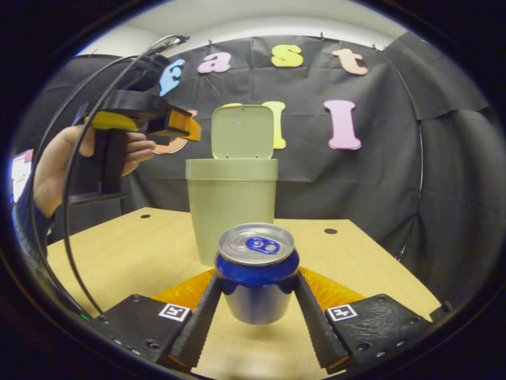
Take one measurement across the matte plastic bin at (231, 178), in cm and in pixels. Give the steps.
Actual span ≈ 19.4 cm
Opposite edges: (187, 189), (277, 179)
Span in the image = √((277 − 187)² + (189 − 179)²) = 91 px
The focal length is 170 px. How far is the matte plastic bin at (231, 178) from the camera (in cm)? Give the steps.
Distance from the camera = focal length × actual span ÷ span in the image = 170 × 19.4 ÷ 91 = 36.2 cm
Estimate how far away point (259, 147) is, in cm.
49.0
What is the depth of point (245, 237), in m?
0.122
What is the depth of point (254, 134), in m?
0.477
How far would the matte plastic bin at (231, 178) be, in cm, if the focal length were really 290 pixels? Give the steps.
Distance from the camera = focal length × actual span ÷ span in the image = 290 × 19.4 ÷ 91 = 61.8 cm
